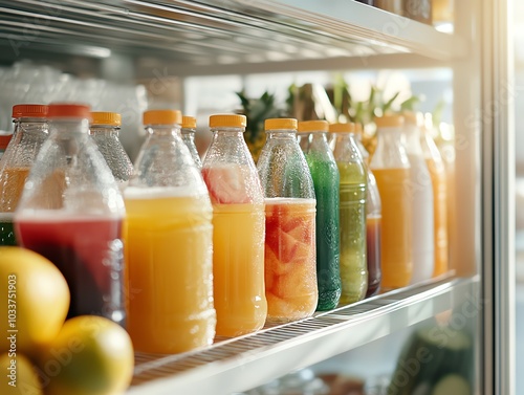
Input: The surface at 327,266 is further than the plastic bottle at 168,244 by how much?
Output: Approximately 8.8 in.
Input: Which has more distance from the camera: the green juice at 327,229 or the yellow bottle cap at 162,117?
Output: The green juice.
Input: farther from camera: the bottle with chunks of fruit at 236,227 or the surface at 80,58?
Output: The surface at 80,58.
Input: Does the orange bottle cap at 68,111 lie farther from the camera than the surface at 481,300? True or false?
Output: False.
